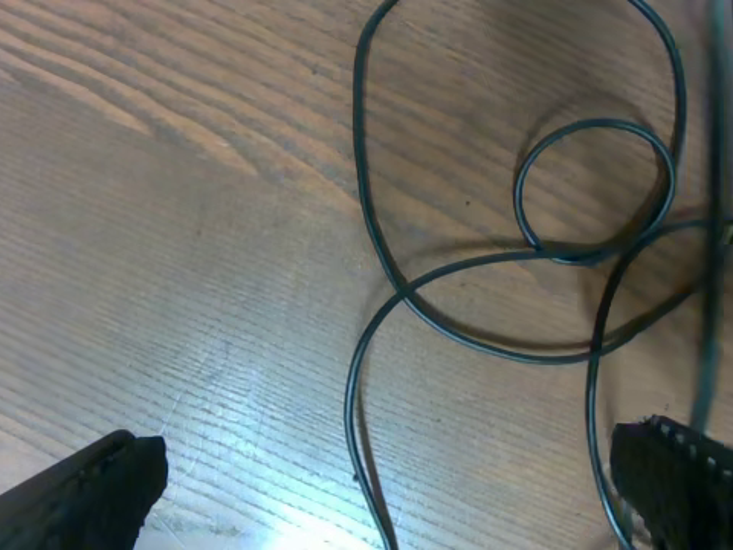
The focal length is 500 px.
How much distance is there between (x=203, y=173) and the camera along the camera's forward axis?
0.877ft

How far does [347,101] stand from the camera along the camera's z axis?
266mm

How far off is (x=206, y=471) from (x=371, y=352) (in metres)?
0.109

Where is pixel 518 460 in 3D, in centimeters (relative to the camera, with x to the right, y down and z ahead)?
(8.3, 10.2, 26.7)

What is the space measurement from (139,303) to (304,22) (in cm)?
17.4

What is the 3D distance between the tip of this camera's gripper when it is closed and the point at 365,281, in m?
0.175

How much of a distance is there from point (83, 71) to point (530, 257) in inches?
10.19

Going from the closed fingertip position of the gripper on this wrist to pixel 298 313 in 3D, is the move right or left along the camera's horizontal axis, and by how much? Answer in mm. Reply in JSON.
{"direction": "left", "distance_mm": 39}

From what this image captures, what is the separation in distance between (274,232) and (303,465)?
0.126m

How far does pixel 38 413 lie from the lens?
0.269 meters

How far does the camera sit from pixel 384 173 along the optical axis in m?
0.267

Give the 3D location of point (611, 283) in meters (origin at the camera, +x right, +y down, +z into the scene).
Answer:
(0.135, 0.005, 0.266)

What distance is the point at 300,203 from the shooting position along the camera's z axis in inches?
10.51

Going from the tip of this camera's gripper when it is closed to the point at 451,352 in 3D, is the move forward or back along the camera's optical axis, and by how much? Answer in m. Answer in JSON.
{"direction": "forward", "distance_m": 0.172}

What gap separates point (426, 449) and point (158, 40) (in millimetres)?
262

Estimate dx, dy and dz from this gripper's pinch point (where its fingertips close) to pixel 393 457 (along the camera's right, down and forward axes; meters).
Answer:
(0.012, 0.065, 0.173)

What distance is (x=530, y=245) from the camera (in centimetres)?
26.6

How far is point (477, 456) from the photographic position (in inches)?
10.52

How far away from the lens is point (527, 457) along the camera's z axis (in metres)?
0.267

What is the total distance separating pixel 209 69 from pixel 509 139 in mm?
165

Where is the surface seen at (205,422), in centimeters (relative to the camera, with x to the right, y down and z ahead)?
(-8.6, 7.9, 26.9)

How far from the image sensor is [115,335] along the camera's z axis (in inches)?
10.58
